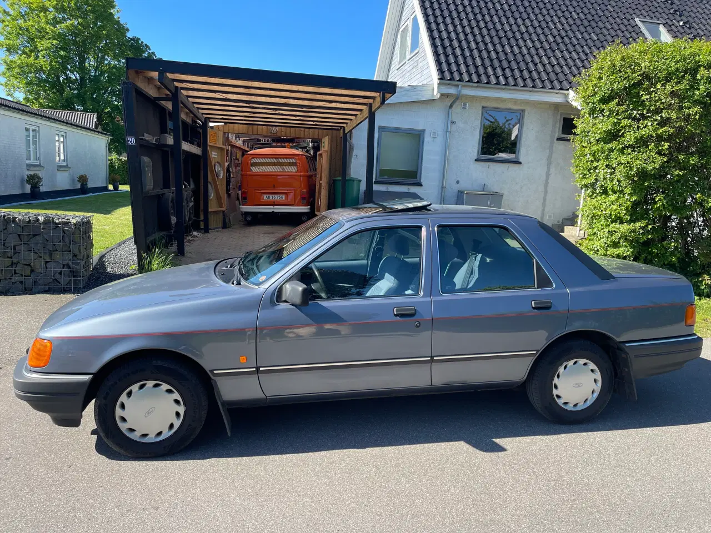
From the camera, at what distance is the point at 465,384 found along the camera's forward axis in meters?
3.78

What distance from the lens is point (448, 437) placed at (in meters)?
3.74

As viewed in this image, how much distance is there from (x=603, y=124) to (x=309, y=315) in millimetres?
6323

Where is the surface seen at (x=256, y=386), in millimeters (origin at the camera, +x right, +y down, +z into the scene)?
(-652, 787, 3451)

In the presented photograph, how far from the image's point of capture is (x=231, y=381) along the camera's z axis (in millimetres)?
3404

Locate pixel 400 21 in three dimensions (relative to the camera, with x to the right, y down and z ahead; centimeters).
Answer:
(152, -822, 1759)

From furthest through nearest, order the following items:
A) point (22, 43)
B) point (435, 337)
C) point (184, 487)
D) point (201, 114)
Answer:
point (22, 43) > point (201, 114) > point (435, 337) > point (184, 487)

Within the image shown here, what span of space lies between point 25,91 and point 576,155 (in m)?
43.1

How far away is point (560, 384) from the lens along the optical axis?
3.87 meters

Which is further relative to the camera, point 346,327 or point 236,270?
point 236,270

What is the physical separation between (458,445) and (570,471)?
2.36 ft

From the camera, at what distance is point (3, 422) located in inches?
148

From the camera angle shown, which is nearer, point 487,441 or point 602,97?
point 487,441

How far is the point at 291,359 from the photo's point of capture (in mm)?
3439

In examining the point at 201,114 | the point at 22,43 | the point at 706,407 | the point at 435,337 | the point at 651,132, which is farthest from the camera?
the point at 22,43

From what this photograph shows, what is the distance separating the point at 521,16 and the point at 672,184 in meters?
8.73

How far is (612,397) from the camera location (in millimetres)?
4500

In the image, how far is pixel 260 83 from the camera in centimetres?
841

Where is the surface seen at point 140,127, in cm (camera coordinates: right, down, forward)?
(-316, -205, 773)

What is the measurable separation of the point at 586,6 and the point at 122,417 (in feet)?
53.5

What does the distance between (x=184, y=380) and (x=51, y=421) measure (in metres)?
1.30

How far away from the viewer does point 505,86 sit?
1202 cm

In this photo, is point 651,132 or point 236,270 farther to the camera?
point 651,132
